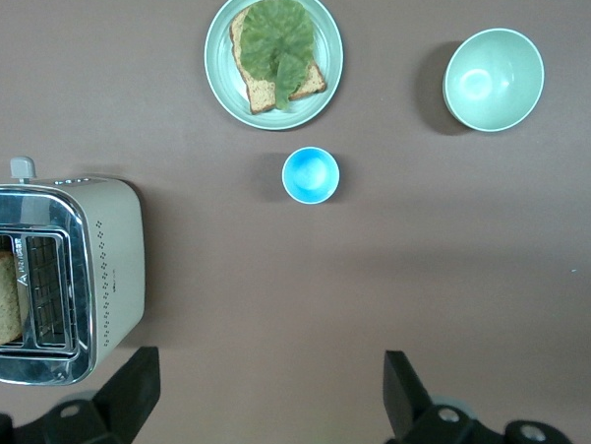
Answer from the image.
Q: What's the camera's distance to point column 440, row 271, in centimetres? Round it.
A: 62 centimetres or so.
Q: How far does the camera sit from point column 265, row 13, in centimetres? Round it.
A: 53 centimetres, roughly.
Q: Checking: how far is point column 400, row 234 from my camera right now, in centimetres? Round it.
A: Roughly 61 centimetres.
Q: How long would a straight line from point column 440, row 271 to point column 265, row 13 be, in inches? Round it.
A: approx 19 inches
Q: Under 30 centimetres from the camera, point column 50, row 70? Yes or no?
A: No
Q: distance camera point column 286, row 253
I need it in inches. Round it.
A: It's roughly 24 inches from the lens.
